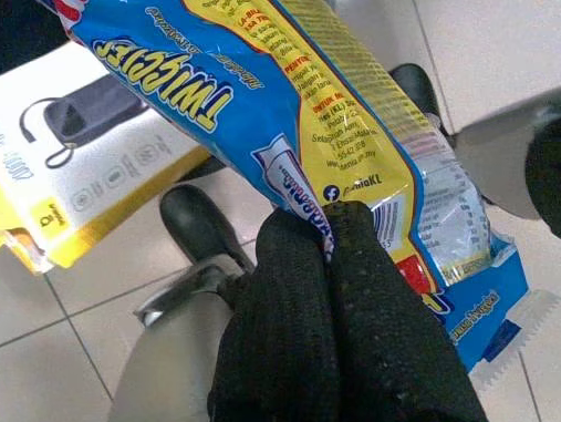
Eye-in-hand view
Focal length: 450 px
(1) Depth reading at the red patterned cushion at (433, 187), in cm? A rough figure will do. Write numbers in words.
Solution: no red patterned cushion in this image
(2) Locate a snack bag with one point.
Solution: (290, 119)
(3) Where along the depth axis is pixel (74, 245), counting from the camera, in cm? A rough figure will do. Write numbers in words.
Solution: twenty-six centimetres
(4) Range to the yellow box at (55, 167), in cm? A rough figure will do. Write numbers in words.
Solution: twenty-six centimetres
